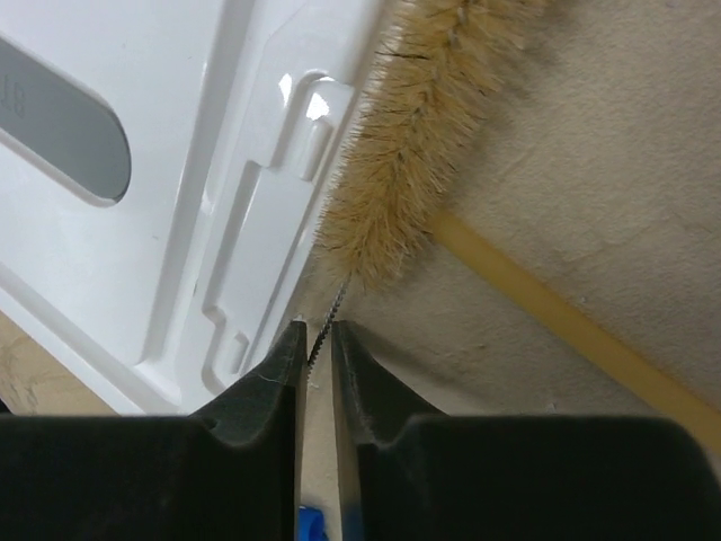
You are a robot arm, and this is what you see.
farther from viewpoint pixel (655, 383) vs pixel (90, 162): pixel (90, 162)
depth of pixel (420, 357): 14.4 centimetres
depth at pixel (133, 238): 15.8 centimetres
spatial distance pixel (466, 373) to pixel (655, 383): 4.4 centimetres
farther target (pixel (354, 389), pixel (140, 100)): pixel (140, 100)
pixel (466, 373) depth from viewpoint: 13.9 centimetres
